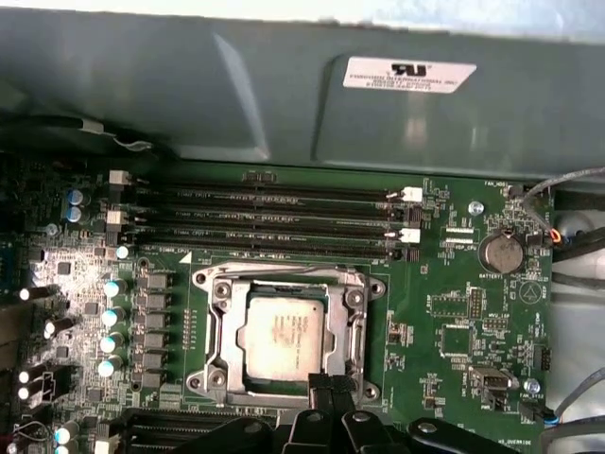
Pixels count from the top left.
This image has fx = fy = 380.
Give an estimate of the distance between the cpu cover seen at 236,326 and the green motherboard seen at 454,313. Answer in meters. approx 0.117 meters
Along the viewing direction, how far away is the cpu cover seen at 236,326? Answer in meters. The depth is 0.194 meters.
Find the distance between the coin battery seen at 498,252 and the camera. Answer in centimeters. Looks like 19.7 centimeters.
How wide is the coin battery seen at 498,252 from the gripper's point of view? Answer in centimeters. Just about 2.2 centimeters.
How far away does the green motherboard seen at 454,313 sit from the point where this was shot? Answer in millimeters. It's about 202 millimeters away.
